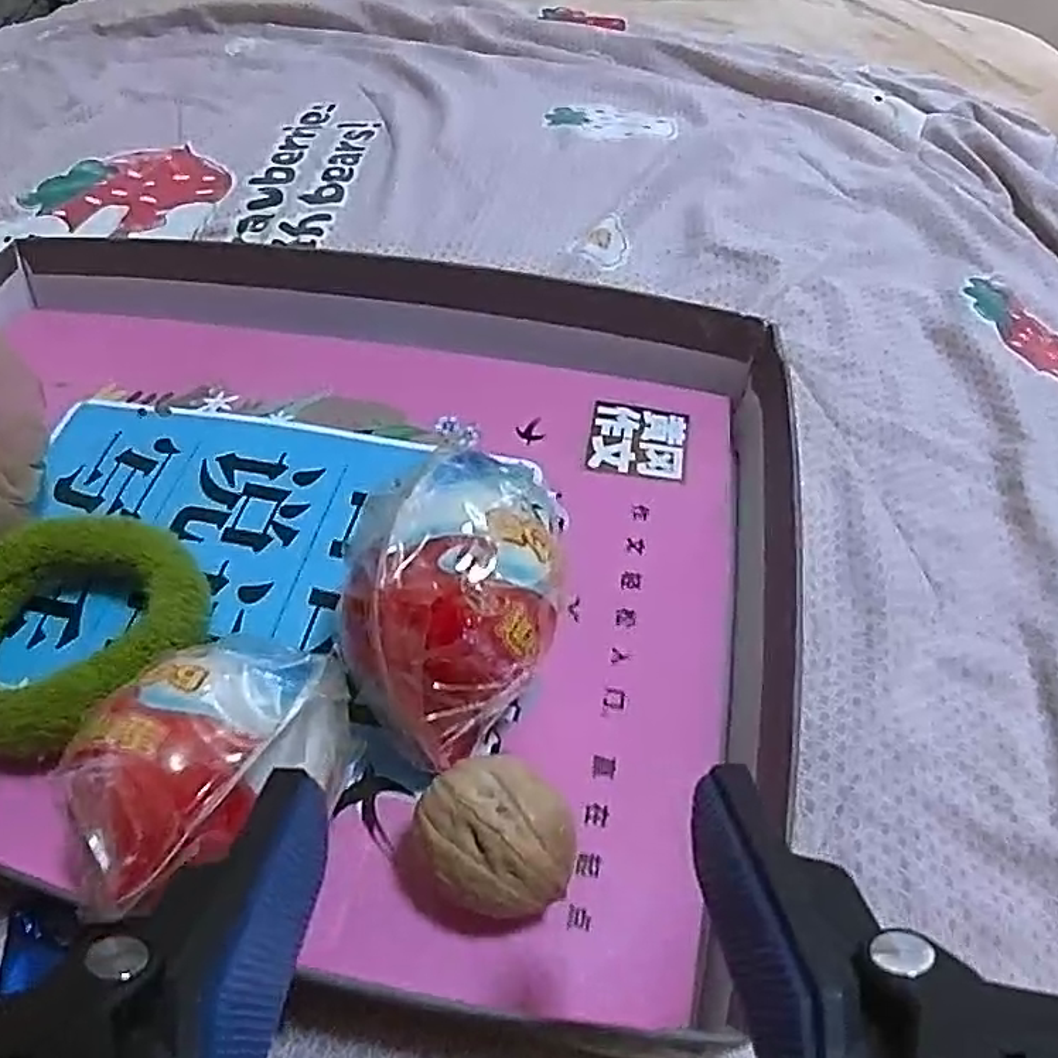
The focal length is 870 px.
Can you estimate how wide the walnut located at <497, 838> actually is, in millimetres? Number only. 31
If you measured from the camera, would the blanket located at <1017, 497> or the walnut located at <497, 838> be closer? walnut
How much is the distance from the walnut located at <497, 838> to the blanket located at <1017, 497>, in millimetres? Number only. 226
